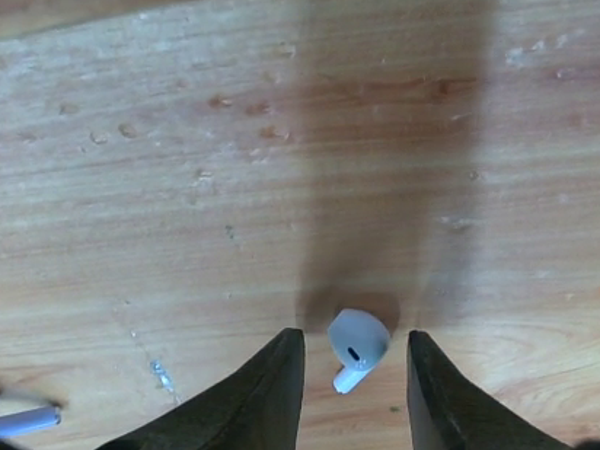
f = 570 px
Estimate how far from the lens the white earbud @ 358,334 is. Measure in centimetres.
Its depth is about 14.8 centimeters.
